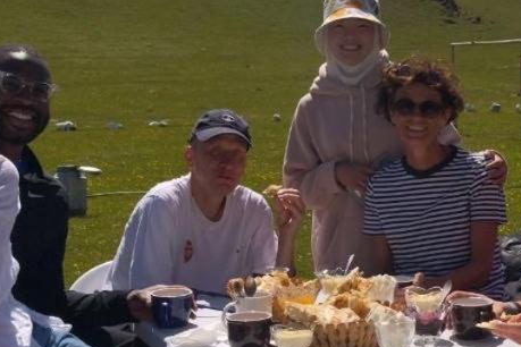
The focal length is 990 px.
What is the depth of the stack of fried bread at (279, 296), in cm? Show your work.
Edges: (229, 281), (311, 305)
Physical size ≈ 29.5 cm
Size in the image = √((311 - 229)² + (305 - 281)²) = 85 px
Depth = focal length · physical size / size in the image = 990 · 29.5 / 85 = 343.6 cm
